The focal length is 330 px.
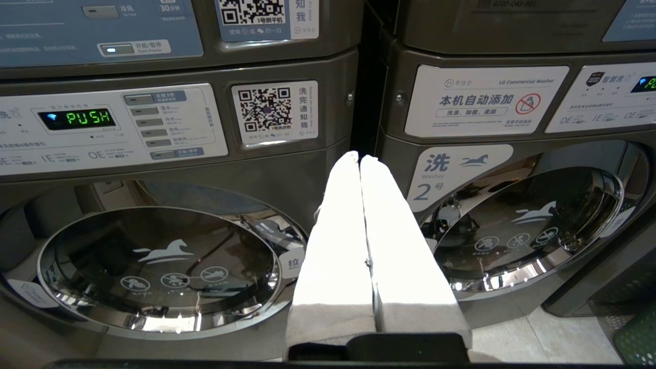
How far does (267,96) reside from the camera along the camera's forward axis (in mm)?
393

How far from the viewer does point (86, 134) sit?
0.379 m

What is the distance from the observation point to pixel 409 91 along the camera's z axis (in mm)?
428

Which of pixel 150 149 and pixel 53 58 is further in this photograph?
pixel 150 149

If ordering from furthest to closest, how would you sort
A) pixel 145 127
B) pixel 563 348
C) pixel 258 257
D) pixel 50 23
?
pixel 563 348 > pixel 258 257 > pixel 145 127 > pixel 50 23

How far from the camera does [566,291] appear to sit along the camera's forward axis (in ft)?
3.547

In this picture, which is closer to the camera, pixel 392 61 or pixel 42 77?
pixel 42 77

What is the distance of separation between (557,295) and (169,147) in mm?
1260

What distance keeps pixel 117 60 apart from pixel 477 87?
0.399m

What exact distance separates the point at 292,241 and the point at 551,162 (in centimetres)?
45.9

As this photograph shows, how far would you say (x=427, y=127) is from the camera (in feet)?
1.503

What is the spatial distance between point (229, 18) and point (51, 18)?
0.489ft

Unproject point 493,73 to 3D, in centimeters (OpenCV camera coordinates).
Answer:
(19.8, -13.6, 40.4)

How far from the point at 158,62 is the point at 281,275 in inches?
18.46

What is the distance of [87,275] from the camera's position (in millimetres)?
608

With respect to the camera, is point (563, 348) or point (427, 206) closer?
point (427, 206)

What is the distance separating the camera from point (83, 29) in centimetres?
30.2

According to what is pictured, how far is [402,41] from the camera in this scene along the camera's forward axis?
1.293ft

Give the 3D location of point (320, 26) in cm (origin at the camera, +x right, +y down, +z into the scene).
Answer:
(-0.8, -16.4, 34.6)

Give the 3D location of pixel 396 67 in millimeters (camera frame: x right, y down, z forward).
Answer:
(84, -147, 418)

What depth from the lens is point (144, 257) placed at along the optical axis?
59.6 cm

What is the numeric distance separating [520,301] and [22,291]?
1.215 meters

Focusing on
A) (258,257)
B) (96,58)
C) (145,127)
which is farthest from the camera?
(258,257)
